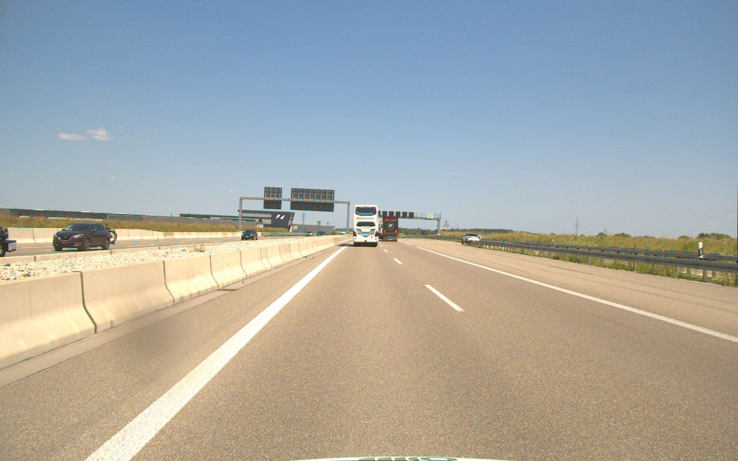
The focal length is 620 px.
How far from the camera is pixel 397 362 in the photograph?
286 inches

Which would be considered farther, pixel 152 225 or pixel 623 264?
pixel 152 225

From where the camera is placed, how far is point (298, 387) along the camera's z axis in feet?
19.9

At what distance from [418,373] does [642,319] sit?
6184mm

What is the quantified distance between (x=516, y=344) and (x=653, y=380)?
7.26 ft

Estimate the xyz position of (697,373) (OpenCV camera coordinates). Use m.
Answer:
(3.56, 1.55, 6.84)

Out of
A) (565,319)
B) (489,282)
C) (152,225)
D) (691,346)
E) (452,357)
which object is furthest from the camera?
(152,225)

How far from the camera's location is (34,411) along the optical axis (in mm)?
5084

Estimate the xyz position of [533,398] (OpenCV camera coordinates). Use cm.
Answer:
(149, 154, 584)

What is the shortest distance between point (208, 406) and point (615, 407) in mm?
3594

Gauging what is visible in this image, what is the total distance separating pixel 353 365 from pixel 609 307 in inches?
307

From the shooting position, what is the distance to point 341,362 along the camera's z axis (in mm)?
7249

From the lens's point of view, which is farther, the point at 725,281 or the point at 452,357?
the point at 725,281

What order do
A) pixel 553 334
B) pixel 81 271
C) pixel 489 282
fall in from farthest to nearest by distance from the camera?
pixel 489 282
pixel 81 271
pixel 553 334

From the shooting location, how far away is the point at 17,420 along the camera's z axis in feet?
16.2

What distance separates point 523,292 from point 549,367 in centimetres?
896

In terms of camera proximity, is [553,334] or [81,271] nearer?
[553,334]

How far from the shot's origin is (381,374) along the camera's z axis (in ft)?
22.2

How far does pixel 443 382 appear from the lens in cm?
633

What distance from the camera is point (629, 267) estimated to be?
2749cm

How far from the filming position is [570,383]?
636cm

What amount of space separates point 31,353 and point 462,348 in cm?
523

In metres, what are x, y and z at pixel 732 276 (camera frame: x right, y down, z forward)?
(12.38, 1.66, 21.50)
